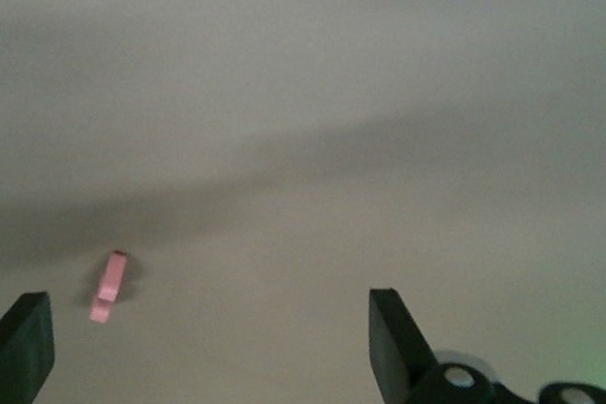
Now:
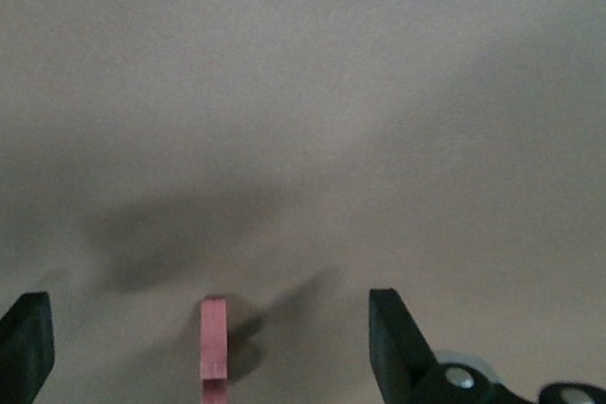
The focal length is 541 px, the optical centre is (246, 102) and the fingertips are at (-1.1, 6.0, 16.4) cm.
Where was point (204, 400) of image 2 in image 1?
[94, 309]
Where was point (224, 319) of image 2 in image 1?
[124, 265]
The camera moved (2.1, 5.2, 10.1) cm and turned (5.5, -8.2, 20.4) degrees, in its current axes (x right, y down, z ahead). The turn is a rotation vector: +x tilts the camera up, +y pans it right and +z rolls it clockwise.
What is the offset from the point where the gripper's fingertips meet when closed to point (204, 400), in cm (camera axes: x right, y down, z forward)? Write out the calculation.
In image 1: (94, 309)
Lens distortion: small
Without the rotation = (94, 309) rotated by (-5.5, 8.2, -20.4) degrees = (260, 393)
Disparity in x = 260 − 204 = 56 px
Pixels from centre = 260 − 246 = 14 px
Depth = (focal length × move right − pixels from centre × move ahead) ÷ disparity = (541 × 2.1 − 14 × 10.1) ÷ 56 = (1136.1 − 141.4) ÷ 56 = 994.7 ÷ 56 = 17.8 cm
Right of the camera = (x − centre x) × depth ÷ focal length = (204 − 246) × 17.8 ÷ 541 = -1.4 cm
Down from the camera = (y − centre y) × depth ÷ focal length = (400 − 102) × 17.8 ÷ 541 = 9.8 cm
From the fingertips = (right, down, depth) − fingertips = (-1.4, 9.8, 17.8) − (-1.1, 6.0, 16.4) = (-0.3, 3.8, 1.4) cm
If I closed now, would that point be between the fingertips? no
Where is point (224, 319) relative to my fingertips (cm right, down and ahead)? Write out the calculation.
In image 1: (124, 265)
Lens distortion: small
Without the rotation = (124, 265) rotated by (-5.5, 8.2, -20.4) degrees = (273, 340)
Disparity in x = 273 − 224 = 49 px
Pixels from centre = 273 − 246 = 27 px
Depth = (focal length × move right − pixels from centre × move ahead) ÷ disparity = (541 × 2.1 − 27 × 10.1) ÷ 49 = (1136.1 − 272.7) ÷ 49 = 863.4 ÷ 49 = 17.6 cm
Right of the camera = (x − centre x) × depth ÷ focal length = (224 − 246) × 17.6 ÷ 541 = -0.7 cm
Down from the camera = (y − centre y) × depth ÷ focal length = (319 − 102) × 17.6 ÷ 541 = 7.1 cm
From the fingertips = (right, down, depth) − fingertips = (-0.7, 7.1, 17.6) − (-1.1, 6.0, 16.4) = (0.4, 1.1, 1.2) cm
If I closed now, would that point be between the fingertips? maybe
